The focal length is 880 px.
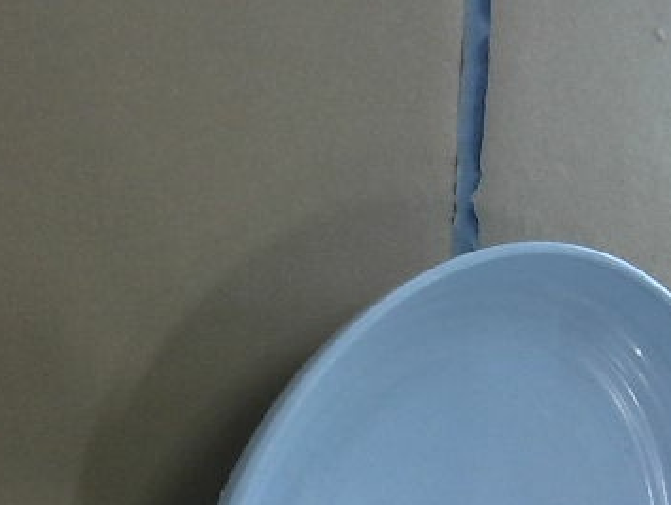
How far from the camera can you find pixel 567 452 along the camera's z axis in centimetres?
26.5

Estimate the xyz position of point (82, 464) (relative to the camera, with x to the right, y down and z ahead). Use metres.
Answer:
(-0.054, 0.045, 0.183)

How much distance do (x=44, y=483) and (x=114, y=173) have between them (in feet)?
0.221

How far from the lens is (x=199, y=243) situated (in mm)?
200

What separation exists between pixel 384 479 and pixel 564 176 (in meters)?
0.109

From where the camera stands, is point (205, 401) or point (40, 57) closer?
point (40, 57)

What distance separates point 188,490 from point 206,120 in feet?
0.279

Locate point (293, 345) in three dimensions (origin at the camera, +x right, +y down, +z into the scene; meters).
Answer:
(-0.010, 0.023, 0.214)

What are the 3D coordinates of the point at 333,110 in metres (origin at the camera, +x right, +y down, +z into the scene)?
(-0.001, -0.036, 0.223)

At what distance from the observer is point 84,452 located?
7.21 inches

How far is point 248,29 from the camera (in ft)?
0.684

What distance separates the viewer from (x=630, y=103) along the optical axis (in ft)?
0.950

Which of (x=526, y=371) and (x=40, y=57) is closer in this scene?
(x=40, y=57)

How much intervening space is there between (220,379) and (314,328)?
0.029 m

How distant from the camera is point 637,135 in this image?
292 millimetres

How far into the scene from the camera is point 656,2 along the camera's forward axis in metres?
0.298

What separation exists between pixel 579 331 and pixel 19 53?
170 mm

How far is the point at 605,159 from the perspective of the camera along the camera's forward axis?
28.3 centimetres

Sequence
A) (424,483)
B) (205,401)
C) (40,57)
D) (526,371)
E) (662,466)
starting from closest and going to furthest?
(40,57), (205,401), (424,483), (526,371), (662,466)

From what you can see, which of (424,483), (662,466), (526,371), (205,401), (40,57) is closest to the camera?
(40,57)

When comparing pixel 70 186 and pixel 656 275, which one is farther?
pixel 656 275

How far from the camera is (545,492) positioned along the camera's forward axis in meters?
0.259

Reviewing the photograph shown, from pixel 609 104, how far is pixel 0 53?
0.618ft
